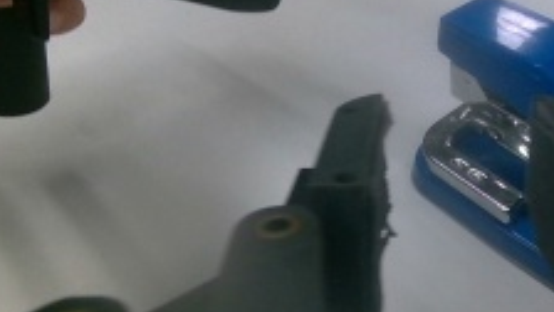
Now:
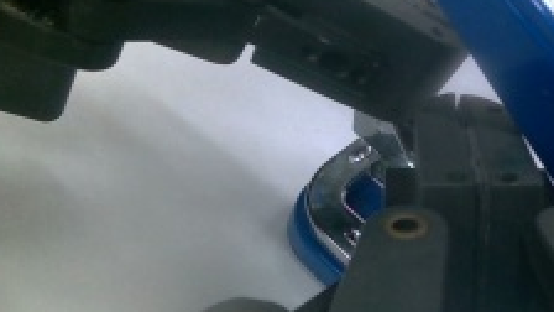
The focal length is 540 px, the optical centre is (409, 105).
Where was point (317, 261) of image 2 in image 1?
[434, 188]
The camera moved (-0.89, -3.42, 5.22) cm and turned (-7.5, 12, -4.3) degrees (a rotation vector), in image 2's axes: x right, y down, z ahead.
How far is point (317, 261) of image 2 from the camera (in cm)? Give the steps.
Match in image 1: (434, 188)
Lens distortion: small
Corrected for the turn = (434, 188) rotated by (7.5, -12, 4.3) degrees = (317, 114)
Shift in y = 114 - 261 = -147 px
Pixels from centre = 114 - 105 = 9 px
Depth = (focal length * move down - pixels from centre * move ahead) / shift = (540 * (-3.42) - 9 * 5.22) / (-147) = (-1846.8 - 46.98) / (-147) = -1893.78 / (-147) = 12.9 cm
